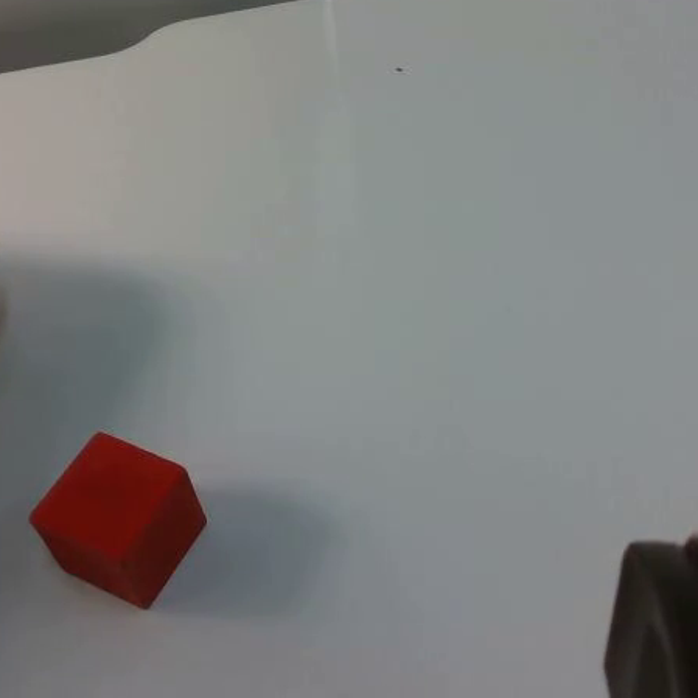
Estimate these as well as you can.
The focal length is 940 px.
depth of the cube
1. 80.5 cm
2. 39.4 cm
-> 2
How much jaw opening does the cube require?
1. 6.5 cm
2. 4.3 cm
3. 2.8 cm
4. 9.8 cm
-> 1
